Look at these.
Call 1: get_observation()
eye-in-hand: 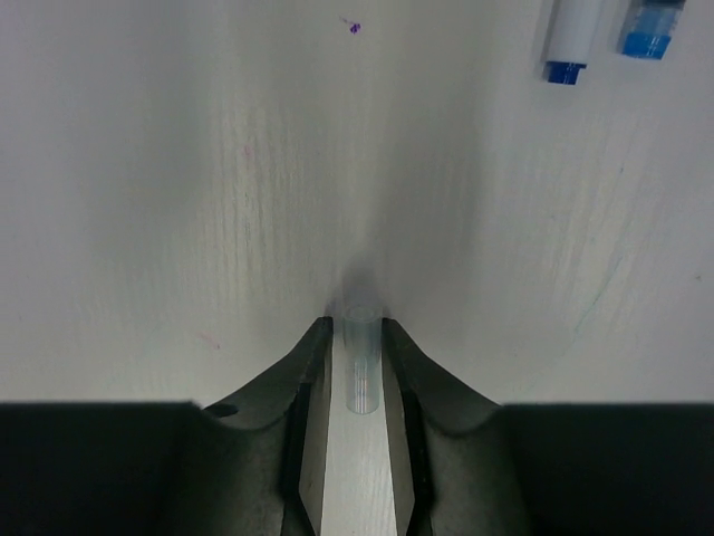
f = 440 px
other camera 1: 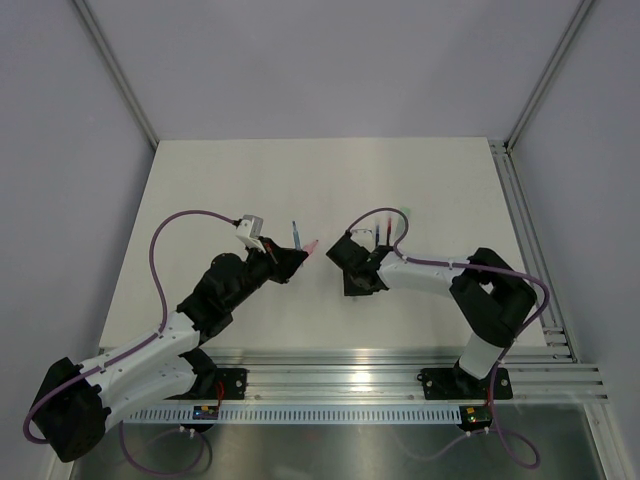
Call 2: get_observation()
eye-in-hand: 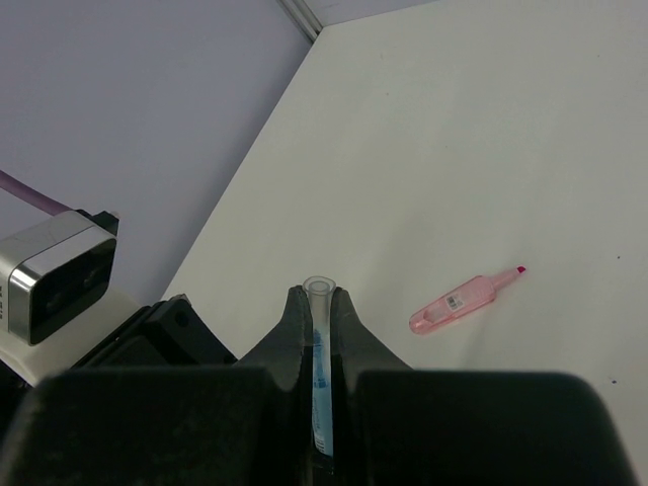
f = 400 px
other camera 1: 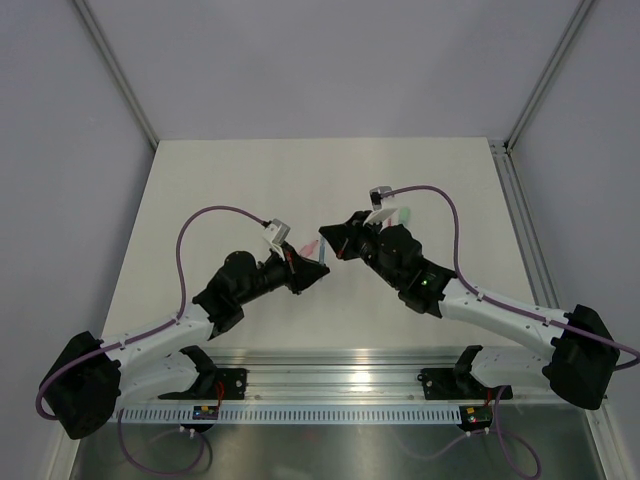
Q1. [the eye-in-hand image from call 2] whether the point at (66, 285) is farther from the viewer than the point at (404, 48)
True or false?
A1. false

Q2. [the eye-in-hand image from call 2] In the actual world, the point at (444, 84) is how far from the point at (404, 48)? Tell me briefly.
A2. I get 13.4cm.

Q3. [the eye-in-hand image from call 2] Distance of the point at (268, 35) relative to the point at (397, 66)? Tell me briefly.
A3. Roughly 29.6cm.

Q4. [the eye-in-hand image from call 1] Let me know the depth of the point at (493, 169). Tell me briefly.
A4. Approximately 12.6cm.

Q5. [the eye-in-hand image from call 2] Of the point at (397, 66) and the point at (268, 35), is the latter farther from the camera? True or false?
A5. true

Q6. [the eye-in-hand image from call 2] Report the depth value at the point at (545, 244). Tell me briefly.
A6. Estimated at 35.5cm.

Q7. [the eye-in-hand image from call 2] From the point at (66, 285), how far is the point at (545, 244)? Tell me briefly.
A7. Somewhere around 36.0cm.

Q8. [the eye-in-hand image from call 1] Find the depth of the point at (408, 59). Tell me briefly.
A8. Somewhere near 11.6cm.

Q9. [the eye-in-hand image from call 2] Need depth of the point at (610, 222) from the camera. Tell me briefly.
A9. It's about 33.2cm away.

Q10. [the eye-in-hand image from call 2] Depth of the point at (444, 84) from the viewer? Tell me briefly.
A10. 52.2cm or so.

